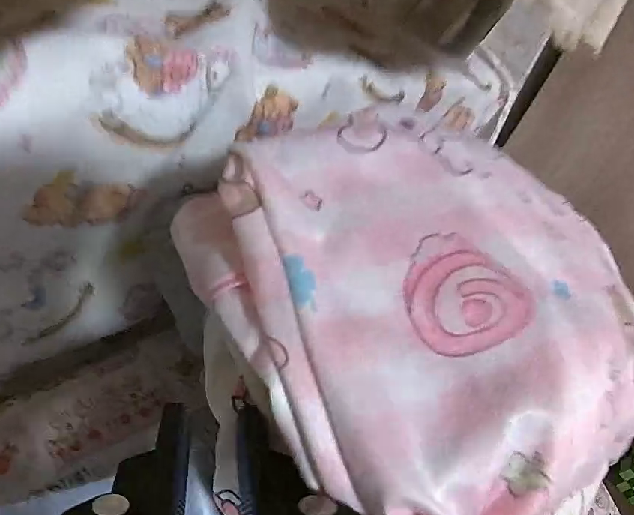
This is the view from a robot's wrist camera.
**Who's farther from the camera here, the point at (155, 17) or the point at (23, 95)?**
the point at (155, 17)

**Who's farther from the camera here, the point at (112, 49) or the point at (489, 511)?**
the point at (112, 49)

**Who's farther from the camera here, the point at (204, 489) or the point at (288, 261)?**
the point at (204, 489)

**How far from the camera would you say the point at (424, 190) is? Roughly is fine.**
~11 centimeters

**What's the as-the-crow-flies distance from the point at (424, 190) to the point at (23, 95)? Roughly is fine.**
~11 centimeters

**Kindly provide the distance between the point at (489, 511) and the point at (155, 17). Roughly is fine.**
~19 centimeters

**Compute the norm of the vector from the point at (204, 489) to the point at (112, 49). Roughly is fine.**
~18 centimeters

